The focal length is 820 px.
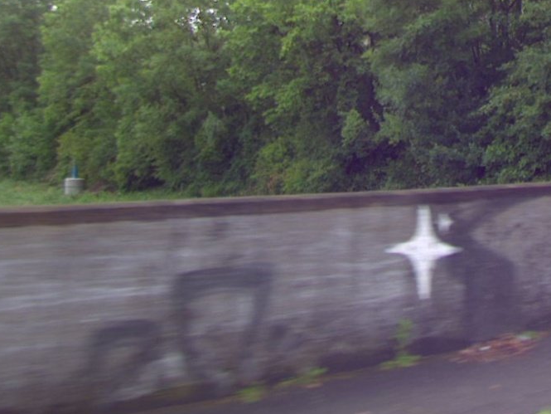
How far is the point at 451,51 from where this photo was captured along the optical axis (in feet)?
59.1

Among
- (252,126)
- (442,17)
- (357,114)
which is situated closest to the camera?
(442,17)

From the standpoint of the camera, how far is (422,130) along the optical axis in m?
19.2

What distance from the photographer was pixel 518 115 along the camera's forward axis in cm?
1777

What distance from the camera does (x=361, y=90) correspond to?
94.8 ft

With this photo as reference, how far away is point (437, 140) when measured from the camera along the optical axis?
19262 millimetres

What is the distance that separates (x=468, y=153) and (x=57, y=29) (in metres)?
38.2

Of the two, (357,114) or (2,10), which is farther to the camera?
(2,10)

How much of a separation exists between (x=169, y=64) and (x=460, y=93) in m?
26.9

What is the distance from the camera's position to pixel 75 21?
5118 centimetres

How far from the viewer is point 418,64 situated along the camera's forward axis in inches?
769

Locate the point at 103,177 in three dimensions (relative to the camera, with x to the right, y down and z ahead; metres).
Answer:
(-9.88, -1.79, 51.00)

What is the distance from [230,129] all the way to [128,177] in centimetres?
1251

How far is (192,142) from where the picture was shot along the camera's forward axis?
41.8 metres

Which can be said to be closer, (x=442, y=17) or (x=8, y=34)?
(x=442, y=17)

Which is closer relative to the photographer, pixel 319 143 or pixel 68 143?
pixel 319 143

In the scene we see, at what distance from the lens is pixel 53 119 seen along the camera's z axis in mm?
63778

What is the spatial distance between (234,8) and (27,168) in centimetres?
4104

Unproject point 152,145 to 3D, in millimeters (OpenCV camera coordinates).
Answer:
(-6166, -3099, 43957)

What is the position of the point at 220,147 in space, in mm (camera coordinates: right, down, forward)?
(-2423, -2648, 38703)

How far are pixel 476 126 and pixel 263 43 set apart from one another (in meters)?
13.2

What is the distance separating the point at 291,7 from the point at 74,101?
28668 mm

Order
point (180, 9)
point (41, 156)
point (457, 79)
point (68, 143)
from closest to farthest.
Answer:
point (457, 79) < point (180, 9) < point (68, 143) < point (41, 156)
